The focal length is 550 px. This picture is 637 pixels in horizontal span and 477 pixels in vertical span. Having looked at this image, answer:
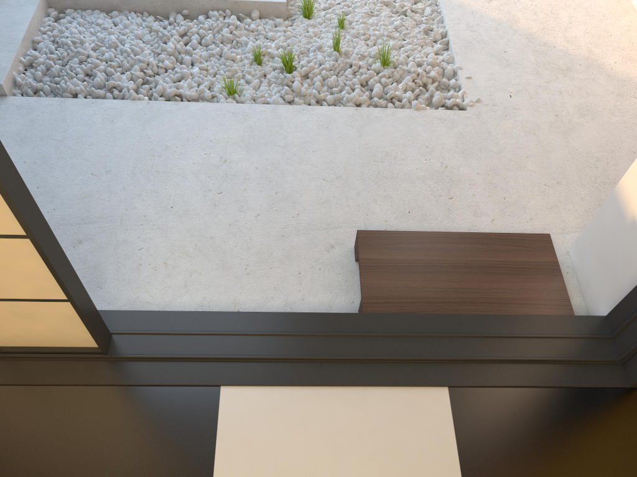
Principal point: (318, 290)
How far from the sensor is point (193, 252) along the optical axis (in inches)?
78.2

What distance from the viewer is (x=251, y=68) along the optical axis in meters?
2.61

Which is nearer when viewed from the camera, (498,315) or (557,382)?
(557,382)

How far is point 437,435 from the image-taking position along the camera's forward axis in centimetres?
153

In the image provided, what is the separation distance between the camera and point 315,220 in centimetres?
209

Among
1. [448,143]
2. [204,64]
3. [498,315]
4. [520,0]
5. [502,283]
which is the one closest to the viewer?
[498,315]

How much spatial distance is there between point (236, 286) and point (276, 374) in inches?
17.5

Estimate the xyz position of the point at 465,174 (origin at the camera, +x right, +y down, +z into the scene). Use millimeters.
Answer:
(608, -481, 2269)

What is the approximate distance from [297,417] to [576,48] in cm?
243

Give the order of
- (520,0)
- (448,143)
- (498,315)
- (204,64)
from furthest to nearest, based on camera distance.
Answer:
(520,0)
(204,64)
(448,143)
(498,315)

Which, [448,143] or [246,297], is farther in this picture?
[448,143]

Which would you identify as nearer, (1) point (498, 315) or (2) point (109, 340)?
(2) point (109, 340)

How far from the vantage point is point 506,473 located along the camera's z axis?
58.6 inches

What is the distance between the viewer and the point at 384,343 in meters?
1.66

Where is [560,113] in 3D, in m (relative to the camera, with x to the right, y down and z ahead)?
(1.10, -0.81, 2.51)

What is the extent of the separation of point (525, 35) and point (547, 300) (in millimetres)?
1693

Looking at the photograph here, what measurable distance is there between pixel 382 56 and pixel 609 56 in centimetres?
117

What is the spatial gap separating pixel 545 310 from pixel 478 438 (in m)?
0.54

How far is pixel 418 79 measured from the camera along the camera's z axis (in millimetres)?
2595

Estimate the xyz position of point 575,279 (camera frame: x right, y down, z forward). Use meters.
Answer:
(0.94, -0.04, 2.01)

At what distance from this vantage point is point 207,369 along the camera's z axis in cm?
160

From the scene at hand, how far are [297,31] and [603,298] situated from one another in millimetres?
1933

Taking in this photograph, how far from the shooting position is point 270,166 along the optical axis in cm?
224
